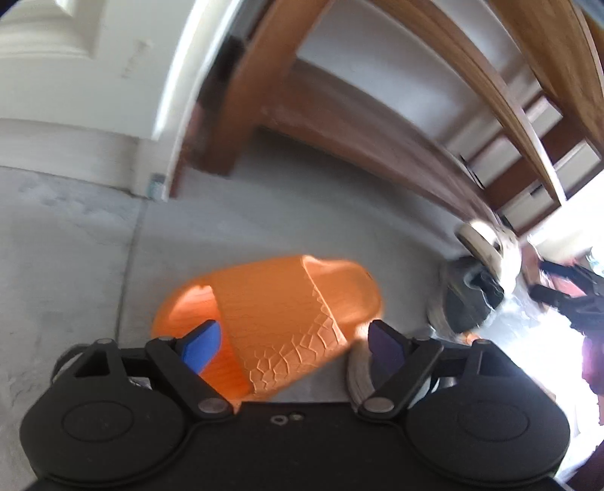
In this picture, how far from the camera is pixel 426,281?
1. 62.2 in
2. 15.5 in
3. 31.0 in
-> 2. 15.5 in
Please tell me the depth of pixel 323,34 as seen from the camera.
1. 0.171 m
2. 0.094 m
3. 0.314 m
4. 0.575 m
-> 3. 0.314 m
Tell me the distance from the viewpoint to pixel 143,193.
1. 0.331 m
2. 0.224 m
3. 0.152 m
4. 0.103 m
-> 2. 0.224 m
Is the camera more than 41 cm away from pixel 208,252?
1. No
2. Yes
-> 1. No
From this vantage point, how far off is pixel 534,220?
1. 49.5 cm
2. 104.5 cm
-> 1. 49.5 cm
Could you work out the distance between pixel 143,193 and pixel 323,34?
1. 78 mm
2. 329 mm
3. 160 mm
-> 2. 329 mm
